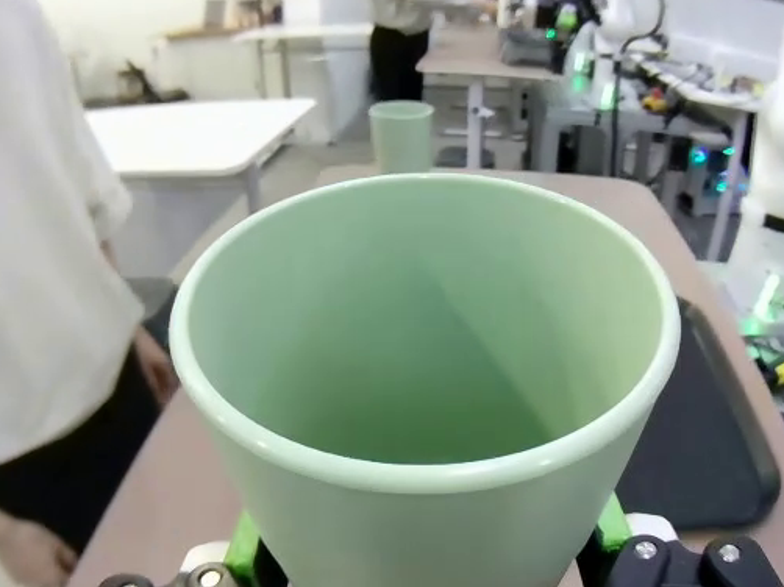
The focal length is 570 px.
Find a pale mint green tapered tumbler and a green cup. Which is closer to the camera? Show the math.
Pale mint green tapered tumbler: at (424, 359), depth: about 13.7 cm
Green cup: at (400, 122), depth: about 73.6 cm
Depths: 13.7 < 73.6
Closer to the camera: pale mint green tapered tumbler
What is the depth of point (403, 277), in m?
0.13
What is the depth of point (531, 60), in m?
2.06
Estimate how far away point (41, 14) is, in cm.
54.5
